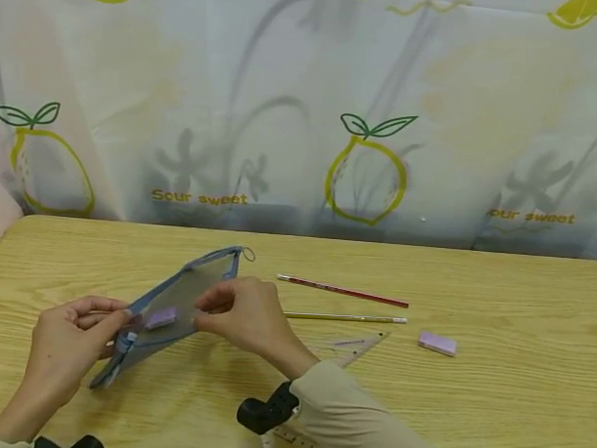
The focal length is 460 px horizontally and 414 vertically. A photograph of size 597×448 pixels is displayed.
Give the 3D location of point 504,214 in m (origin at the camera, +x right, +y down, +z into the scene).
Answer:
(0.356, -0.019, 0.803)

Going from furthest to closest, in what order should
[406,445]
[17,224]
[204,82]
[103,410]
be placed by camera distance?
[17,224]
[204,82]
[103,410]
[406,445]

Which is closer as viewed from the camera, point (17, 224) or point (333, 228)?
point (17, 224)

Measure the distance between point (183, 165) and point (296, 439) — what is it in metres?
0.477

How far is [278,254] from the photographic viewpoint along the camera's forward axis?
688 mm

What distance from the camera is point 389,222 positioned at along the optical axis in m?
0.828

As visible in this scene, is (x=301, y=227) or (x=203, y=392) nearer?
(x=203, y=392)

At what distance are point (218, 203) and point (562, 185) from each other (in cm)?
57.6

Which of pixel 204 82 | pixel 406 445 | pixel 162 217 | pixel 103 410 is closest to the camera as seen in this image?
pixel 406 445

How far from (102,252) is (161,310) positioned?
17.0 cm

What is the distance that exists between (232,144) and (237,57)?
15.5 cm

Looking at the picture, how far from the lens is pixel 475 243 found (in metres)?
0.849

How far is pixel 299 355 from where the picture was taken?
0.426m

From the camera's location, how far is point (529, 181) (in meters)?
0.755

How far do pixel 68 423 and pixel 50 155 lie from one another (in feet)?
1.497

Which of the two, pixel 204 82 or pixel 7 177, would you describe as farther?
pixel 7 177

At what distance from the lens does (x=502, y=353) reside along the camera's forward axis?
0.585m

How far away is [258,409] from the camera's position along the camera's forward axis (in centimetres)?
42.3

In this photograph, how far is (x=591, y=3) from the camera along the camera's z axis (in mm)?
552

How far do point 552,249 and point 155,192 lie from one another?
719 mm

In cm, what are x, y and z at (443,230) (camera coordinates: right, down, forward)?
(25.8, 1.2, 82.9)

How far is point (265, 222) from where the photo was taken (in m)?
0.841

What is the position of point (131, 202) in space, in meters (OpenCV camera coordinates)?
(-0.278, -0.041, 0.760)
